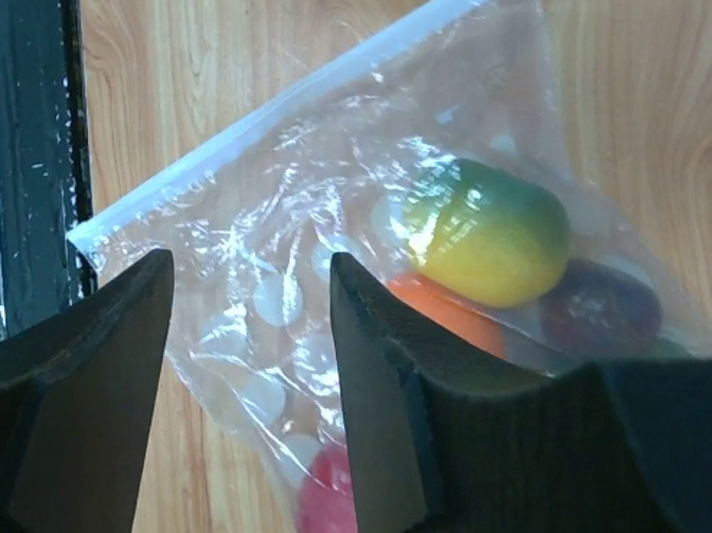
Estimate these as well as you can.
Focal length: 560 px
Tell me if the yellow fruit near [487, 231] would slide into a 1 in opening without touching the sides.
(A) Yes (B) No
B
What is the depth value of the dark red apple near [325, 497]?
(A) 29.9 in (B) 50.0 in (C) 10.6 in (D) 17.8 in
C
How far is the dark red apple near [325, 497] located from the yellow fruit near [487, 231]?
(A) 6.0 in (B) 3.4 in
A
If I'm looking through this camera, how far away is the yellow fruit near [487, 231]?
(A) 3.7 in (B) 9.1 in (C) 14.1 in (D) 5.8 in
B
